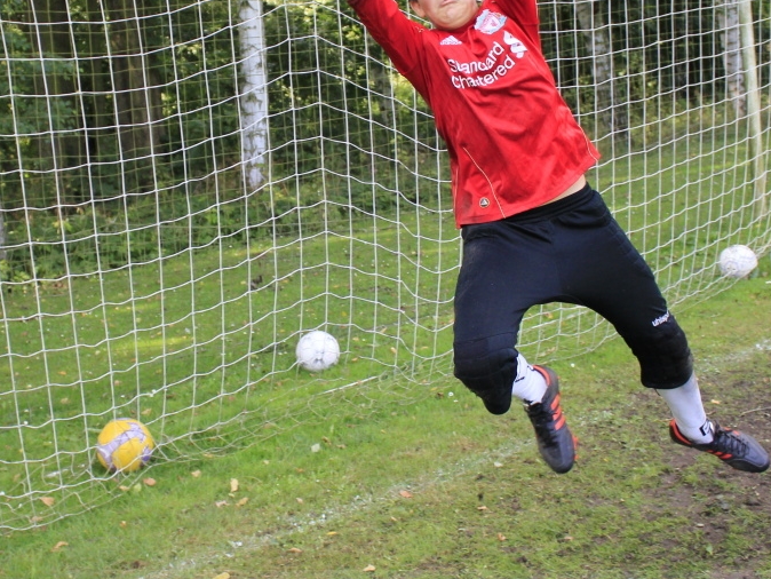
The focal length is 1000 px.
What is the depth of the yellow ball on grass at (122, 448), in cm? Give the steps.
Endpoints: (96, 446), (154, 446)
Real span ≈ 27.1 cm
Span in the image = 154 − 96 = 58 px
Depth = focal length × real span ÷ span in the image = 1000 × 27.1 ÷ 58 = 467.2 cm
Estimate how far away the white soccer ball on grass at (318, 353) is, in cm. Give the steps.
Endpoints: (295, 351), (340, 351)
Real span ≈ 25.8 cm
Span in the image = 340 − 295 = 45 px
Depth = focal length × real span ÷ span in the image = 1000 × 25.8 ÷ 45 = 573.3 cm
